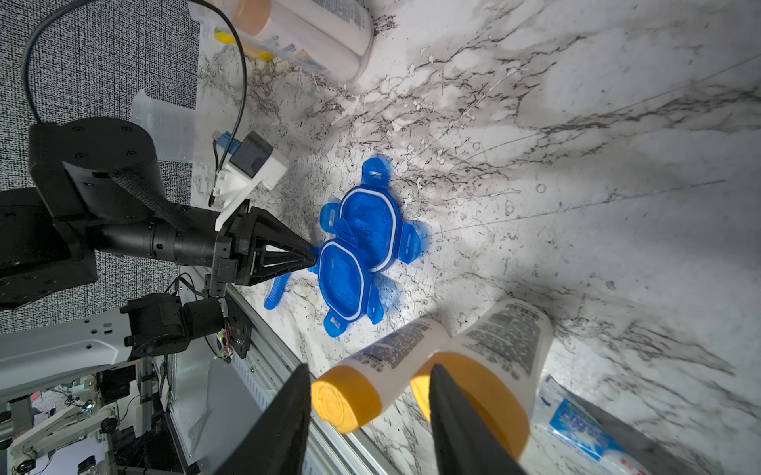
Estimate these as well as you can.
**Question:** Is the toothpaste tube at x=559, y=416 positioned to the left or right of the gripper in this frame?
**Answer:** Right, as far as I can tell.

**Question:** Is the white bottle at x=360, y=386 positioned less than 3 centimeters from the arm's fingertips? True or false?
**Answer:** False

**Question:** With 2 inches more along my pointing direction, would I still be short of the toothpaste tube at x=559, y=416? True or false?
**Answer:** False

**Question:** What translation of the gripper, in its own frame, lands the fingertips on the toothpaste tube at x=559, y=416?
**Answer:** The gripper should go 11.6 centimeters right, 8.3 centimeters down and 3.8 centimeters forward.

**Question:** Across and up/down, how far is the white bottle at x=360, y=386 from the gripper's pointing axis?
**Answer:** The sideways and vertical offset from the gripper's axis to the white bottle at x=360, y=386 is 0.6 centimeters left and 4.7 centimeters down.

